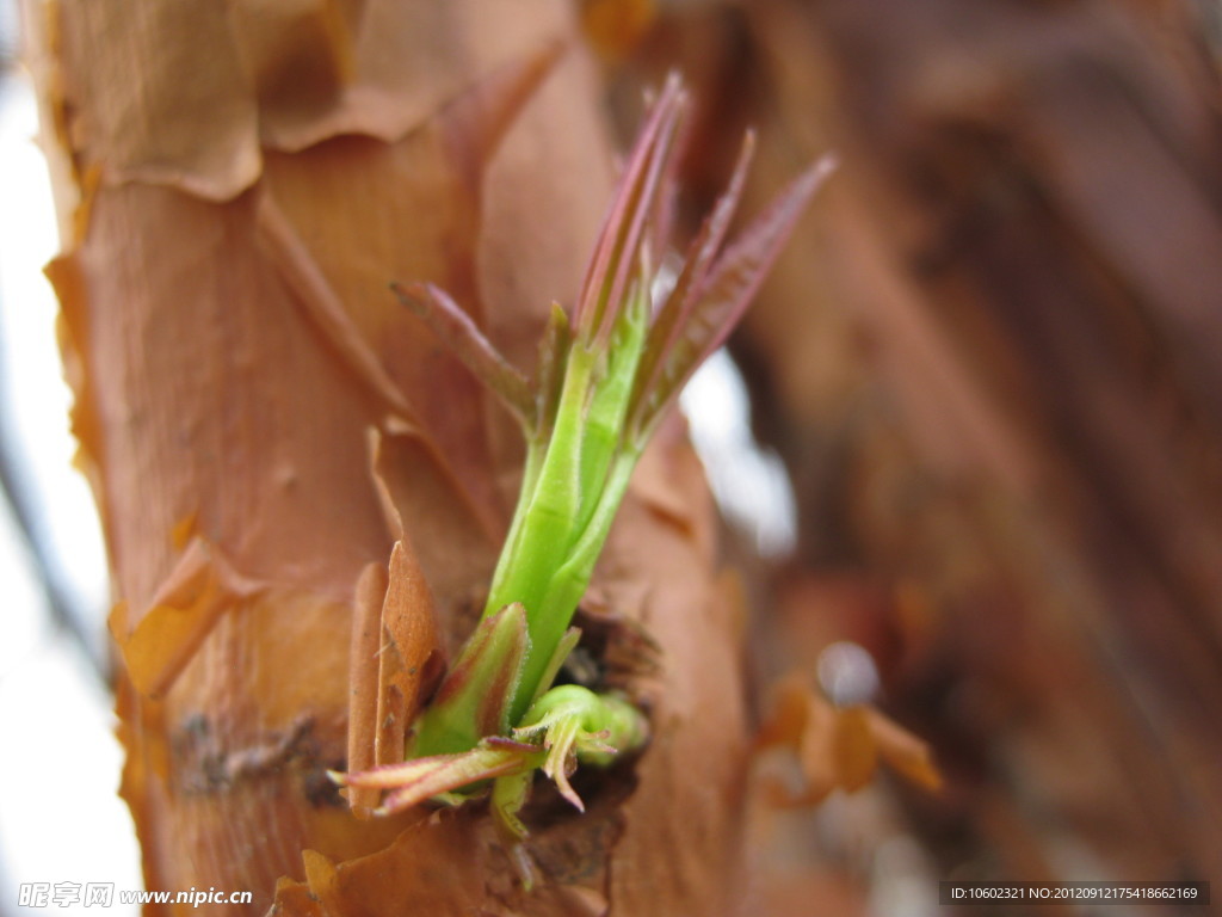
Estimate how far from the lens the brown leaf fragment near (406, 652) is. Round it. 6 centimeters
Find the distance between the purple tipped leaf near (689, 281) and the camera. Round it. 7 centimeters
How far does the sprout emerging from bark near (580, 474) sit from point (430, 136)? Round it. 3 centimeters
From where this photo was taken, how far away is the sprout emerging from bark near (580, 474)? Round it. 7 centimeters
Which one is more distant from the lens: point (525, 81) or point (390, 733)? Point (525, 81)
